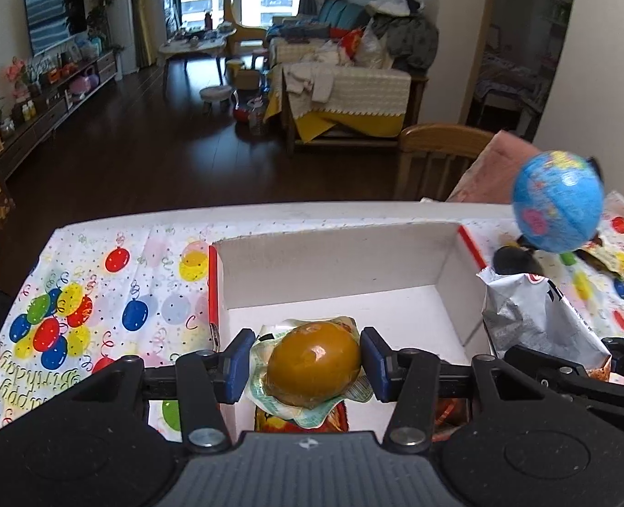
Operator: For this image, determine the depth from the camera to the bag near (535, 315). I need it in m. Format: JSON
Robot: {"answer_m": 0.152}
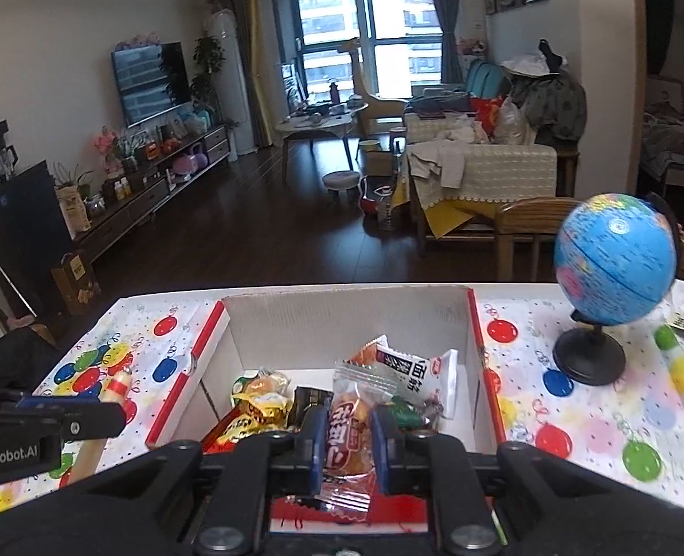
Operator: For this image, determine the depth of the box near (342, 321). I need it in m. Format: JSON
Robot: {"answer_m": 0.472}
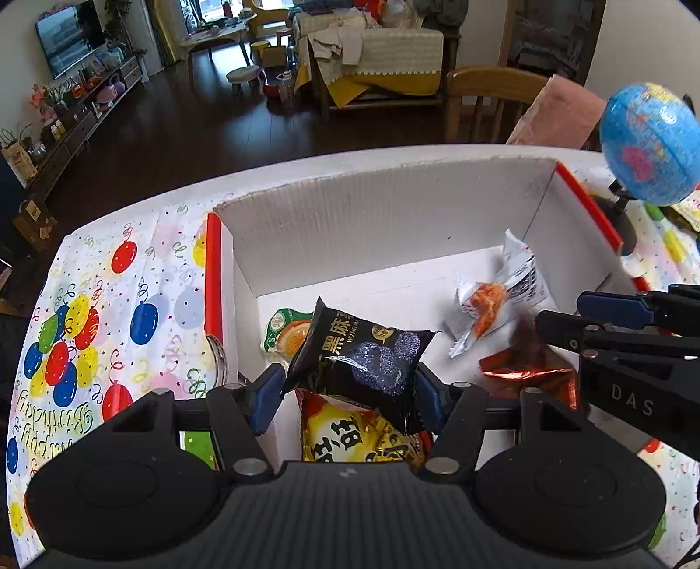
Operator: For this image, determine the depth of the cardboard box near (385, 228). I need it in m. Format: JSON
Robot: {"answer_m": 0.252}
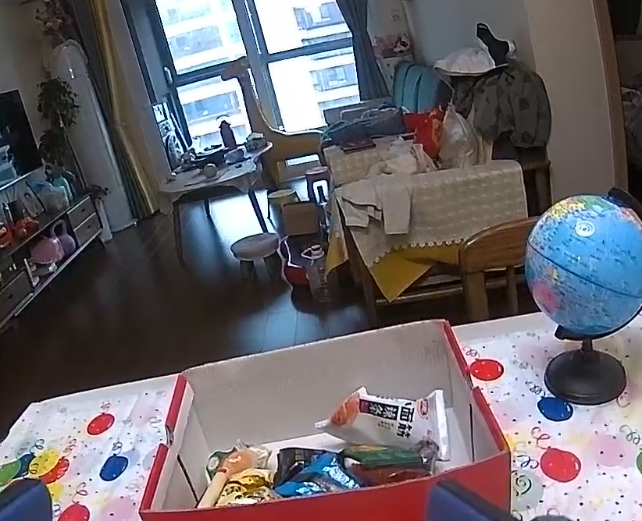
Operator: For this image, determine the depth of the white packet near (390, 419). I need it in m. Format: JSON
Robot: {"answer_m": 0.547}
